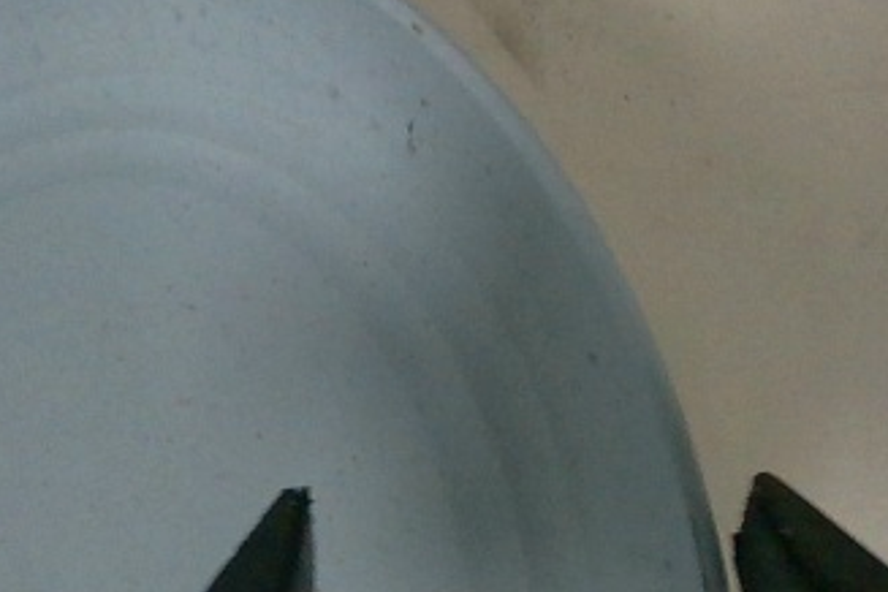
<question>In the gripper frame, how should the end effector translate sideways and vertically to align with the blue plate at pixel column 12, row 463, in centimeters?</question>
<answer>7.6 to the left, 5.9 down</answer>
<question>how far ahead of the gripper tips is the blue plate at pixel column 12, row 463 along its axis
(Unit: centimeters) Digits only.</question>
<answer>7.3</answer>
